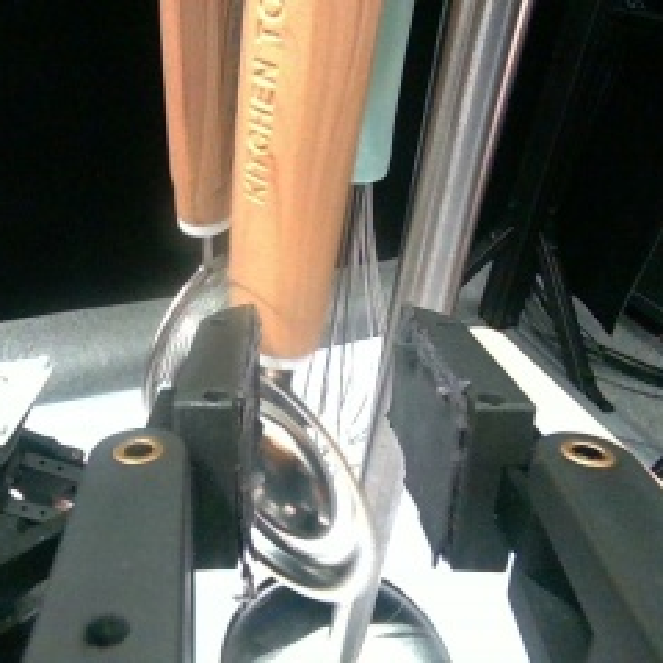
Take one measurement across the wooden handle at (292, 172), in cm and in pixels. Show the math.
Physical span ≈ 2.2 cm
Edge pixels: (237, 163), (348, 183)
Span in the image = sqrt((348 - 237)^2 + (183 - 163)^2) = 113 px
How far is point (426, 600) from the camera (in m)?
0.368
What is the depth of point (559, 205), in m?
1.371
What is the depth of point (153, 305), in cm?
146.4
